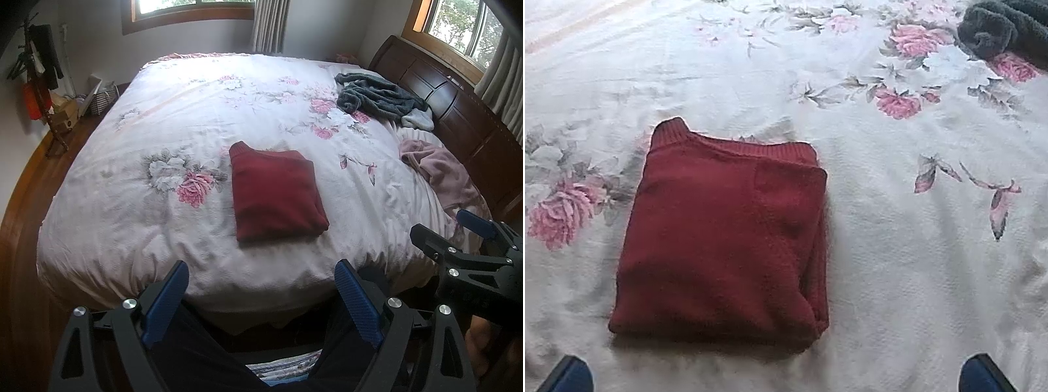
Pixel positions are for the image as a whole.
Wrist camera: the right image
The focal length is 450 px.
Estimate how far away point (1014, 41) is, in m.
0.828
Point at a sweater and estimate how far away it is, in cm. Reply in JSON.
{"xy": [723, 248], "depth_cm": 49.8}
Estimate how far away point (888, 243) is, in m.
0.555
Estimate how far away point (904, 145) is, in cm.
66.2
